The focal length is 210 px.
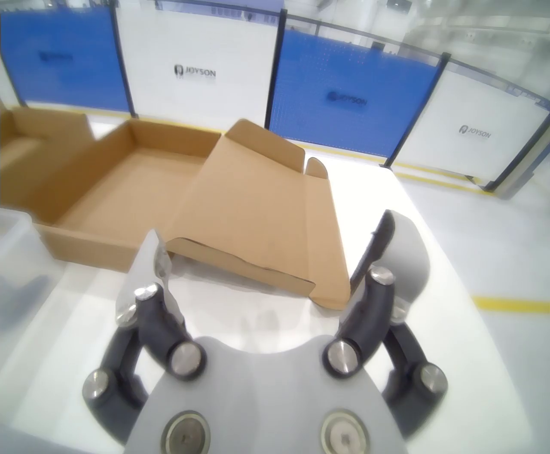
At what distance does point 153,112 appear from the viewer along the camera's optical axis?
2.208 m

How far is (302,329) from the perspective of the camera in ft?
0.850

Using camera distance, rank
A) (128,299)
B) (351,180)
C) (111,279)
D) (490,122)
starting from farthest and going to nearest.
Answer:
(490,122)
(351,180)
(111,279)
(128,299)

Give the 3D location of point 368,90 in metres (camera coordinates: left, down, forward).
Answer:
(-0.959, -1.254, 1.954)

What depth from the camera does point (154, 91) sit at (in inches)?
80.98

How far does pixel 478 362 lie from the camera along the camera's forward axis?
0.255 metres

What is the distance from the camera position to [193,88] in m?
2.020

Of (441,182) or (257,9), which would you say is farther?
(441,182)

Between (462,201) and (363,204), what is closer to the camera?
(363,204)

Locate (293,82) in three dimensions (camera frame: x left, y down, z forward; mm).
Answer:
(-219, -1295, 1927)

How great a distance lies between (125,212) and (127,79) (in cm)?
245.6

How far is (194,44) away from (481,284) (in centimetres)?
312.4

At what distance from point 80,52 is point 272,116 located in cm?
197.2

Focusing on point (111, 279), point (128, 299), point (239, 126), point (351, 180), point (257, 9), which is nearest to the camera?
point (128, 299)

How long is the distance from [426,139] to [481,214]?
1.032 m

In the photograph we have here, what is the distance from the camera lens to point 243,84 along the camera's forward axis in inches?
77.57

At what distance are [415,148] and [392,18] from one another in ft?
4.399

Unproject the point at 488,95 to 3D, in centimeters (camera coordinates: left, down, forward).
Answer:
(-224.3, -125.9, 189.2)

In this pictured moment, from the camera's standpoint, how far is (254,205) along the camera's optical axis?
0.351 metres

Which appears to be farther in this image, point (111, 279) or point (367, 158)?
point (367, 158)

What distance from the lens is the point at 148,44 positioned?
178.0 cm

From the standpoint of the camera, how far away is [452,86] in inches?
74.07

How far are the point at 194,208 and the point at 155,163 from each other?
242 millimetres
